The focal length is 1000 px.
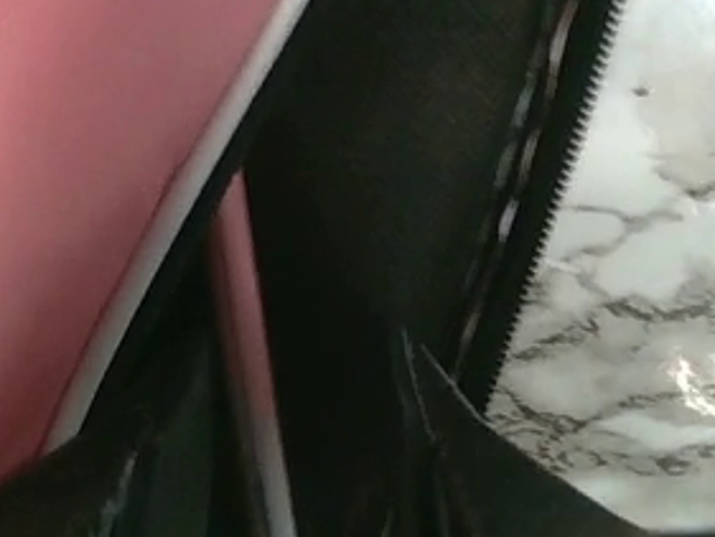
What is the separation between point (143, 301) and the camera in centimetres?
14.2

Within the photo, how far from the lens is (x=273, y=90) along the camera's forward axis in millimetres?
148

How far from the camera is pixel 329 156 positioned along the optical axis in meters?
0.152

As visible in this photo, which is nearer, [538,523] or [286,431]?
[538,523]

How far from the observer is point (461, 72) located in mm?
150

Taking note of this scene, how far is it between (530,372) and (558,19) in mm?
57

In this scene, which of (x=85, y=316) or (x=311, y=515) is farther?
(x=311, y=515)

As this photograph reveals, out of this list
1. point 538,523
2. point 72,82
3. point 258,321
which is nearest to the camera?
point 538,523

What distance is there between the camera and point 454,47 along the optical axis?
14.9cm

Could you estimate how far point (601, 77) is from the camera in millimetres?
153

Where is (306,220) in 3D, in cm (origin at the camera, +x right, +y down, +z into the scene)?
(-0.8, -0.7, 15.4)

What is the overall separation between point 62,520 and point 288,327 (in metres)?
0.077

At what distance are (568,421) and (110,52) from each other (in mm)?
94

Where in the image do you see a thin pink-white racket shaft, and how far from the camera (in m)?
(255,362), 0.158 m

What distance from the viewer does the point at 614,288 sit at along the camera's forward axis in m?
0.161

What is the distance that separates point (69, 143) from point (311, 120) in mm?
36

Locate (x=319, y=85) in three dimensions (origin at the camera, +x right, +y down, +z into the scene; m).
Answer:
(-0.006, -0.028, 0.149)

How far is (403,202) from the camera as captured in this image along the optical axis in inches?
6.04
